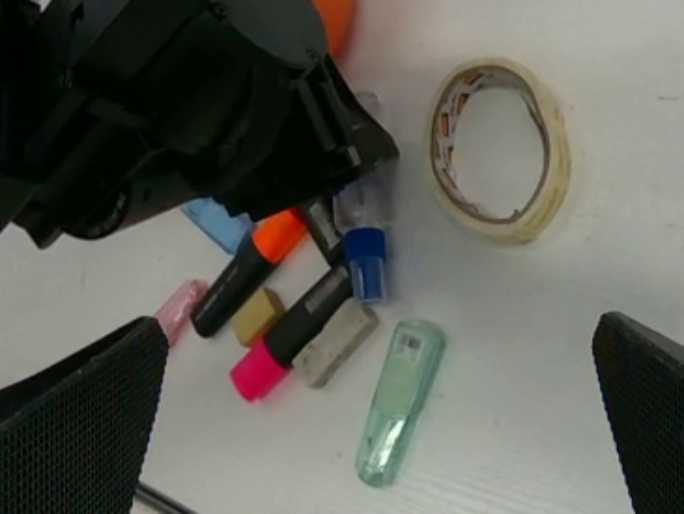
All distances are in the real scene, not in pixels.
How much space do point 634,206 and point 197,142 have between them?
20.4cm

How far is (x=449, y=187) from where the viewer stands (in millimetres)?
387

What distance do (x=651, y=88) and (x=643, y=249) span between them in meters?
0.080

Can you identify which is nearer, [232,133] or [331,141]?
[232,133]

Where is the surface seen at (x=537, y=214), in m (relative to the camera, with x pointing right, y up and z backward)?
(0.094, 0.021, -0.349)

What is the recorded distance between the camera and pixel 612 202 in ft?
1.118

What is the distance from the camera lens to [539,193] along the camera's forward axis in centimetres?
34.8

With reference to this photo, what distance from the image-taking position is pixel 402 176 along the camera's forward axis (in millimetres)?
424

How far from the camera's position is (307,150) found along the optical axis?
1.112 ft

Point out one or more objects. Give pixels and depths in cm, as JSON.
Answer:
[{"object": "highlighters", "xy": [303, 324], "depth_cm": 42.4}]

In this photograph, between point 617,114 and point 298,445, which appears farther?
point 298,445

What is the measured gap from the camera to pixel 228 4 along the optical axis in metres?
0.214

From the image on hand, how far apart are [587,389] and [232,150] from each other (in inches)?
7.36

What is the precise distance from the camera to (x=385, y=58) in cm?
45.7

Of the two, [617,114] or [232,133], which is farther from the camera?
[617,114]

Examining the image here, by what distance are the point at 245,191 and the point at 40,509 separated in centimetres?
26.8

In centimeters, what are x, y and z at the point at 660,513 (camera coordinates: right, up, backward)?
(4.9, -4.0, -11.2)

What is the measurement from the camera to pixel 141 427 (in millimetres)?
136
